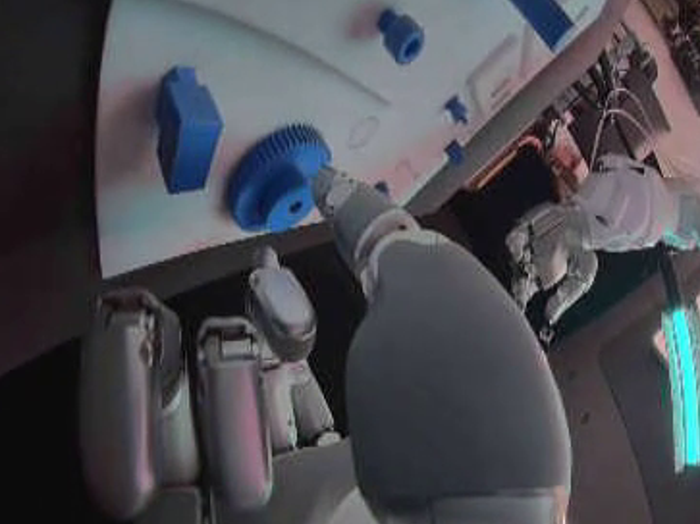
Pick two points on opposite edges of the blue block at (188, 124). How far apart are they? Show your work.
Actual size ≈ 3.3 cm
Opposite edges: (188, 66), (188, 191)
Apparent size = 191 - 66 = 125 px
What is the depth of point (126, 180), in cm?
7.5
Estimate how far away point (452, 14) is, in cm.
9.6
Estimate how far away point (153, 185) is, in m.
0.09
